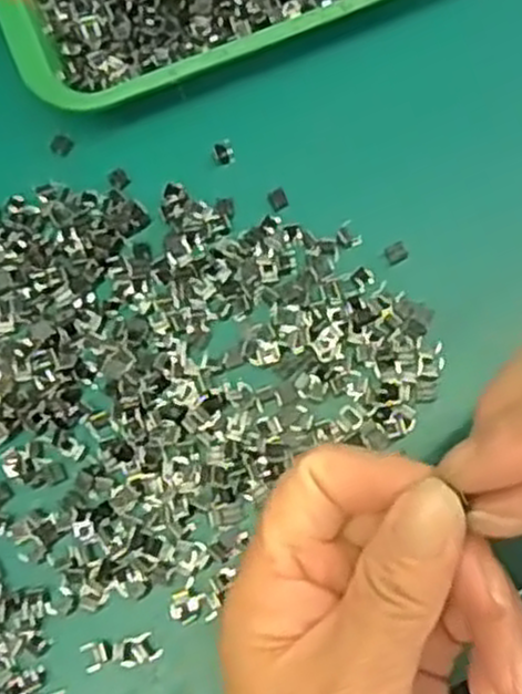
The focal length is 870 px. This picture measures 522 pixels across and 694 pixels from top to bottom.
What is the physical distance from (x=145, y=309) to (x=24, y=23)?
0.111 m

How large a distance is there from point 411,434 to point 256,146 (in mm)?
119

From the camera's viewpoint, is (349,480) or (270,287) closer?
(349,480)

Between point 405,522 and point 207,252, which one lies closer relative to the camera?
point 405,522

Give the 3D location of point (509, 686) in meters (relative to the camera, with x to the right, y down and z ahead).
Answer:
(0.061, 0.084, 0.213)

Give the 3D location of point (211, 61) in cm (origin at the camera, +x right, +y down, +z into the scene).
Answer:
(-1.7, -10.1, 30.9)

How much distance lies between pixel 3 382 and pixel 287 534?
125mm

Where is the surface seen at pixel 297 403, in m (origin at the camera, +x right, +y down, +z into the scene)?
(0.013, 0.019, 0.292)

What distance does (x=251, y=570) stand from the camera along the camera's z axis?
0.228 m

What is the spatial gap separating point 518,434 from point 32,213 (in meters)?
0.196

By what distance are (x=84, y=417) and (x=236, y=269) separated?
71 millimetres

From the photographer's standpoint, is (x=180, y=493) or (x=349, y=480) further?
(x=180, y=493)

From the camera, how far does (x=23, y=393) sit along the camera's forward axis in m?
0.301

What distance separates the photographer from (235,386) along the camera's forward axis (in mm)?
296

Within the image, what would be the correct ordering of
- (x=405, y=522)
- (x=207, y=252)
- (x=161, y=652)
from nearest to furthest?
(x=405, y=522) → (x=161, y=652) → (x=207, y=252)

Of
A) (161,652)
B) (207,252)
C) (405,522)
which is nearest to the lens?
(405,522)

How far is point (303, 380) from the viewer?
293mm

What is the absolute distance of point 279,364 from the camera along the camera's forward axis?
0.296m

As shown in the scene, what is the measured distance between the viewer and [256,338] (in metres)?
0.299

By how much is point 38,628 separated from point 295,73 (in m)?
0.206

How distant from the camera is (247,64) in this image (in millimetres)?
311

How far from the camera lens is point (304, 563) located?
227mm

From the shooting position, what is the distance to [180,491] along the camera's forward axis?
0.947 feet
